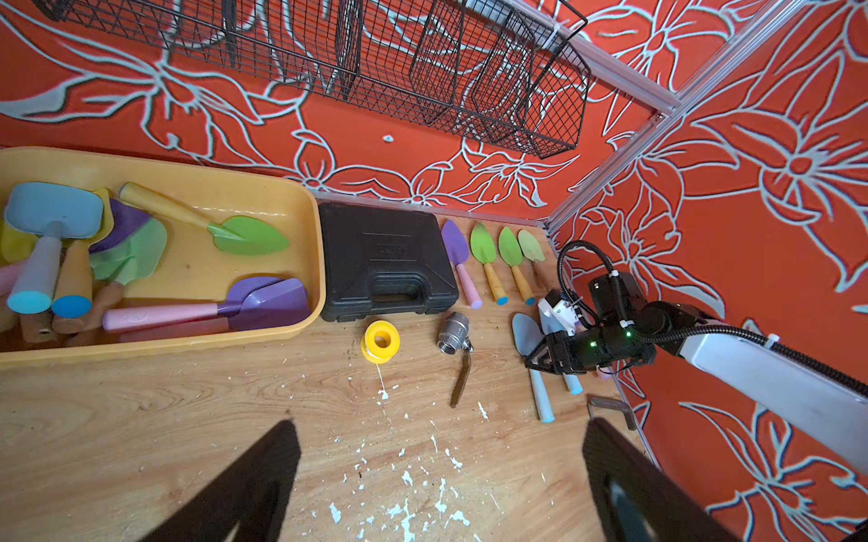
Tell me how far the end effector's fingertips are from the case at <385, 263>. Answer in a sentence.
The gap from the gripper tips to the case at <385, 263> is around 16.7 in.
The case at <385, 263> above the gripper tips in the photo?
Yes.
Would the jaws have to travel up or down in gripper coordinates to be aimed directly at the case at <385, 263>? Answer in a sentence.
In the end effector's frame, pointing straight at the case at <385, 263> requires the gripper to move down.
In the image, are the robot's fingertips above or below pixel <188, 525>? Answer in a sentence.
The robot's fingertips appear above pixel <188, 525> in the image.
